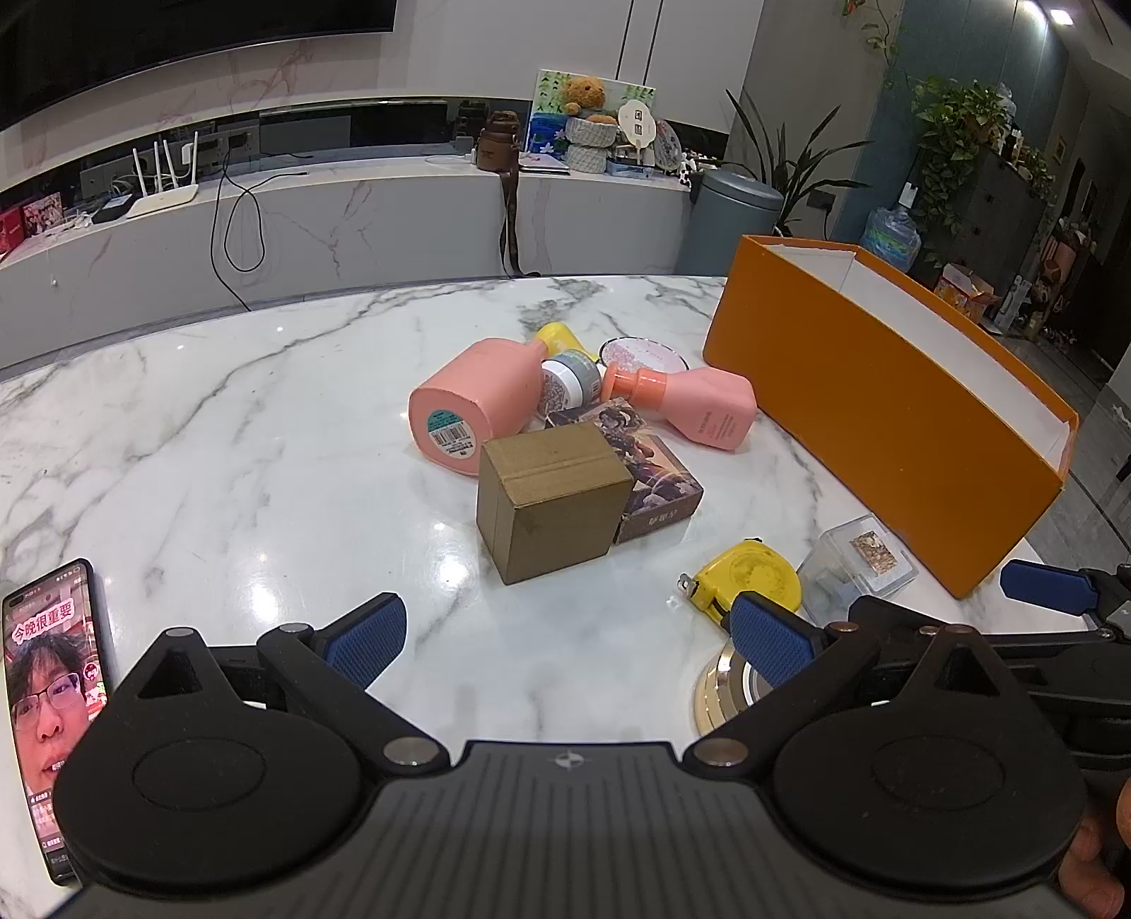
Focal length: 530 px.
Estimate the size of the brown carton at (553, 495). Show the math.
Actual size: about 6.7 cm
Edge pixels: (534, 432), (574, 564)
Size in the image = sqrt((574 - 534)^2 + (564 - 432)^2) = 138 px
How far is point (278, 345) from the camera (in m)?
0.360
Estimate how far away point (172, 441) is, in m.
0.271
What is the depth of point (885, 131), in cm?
165.7
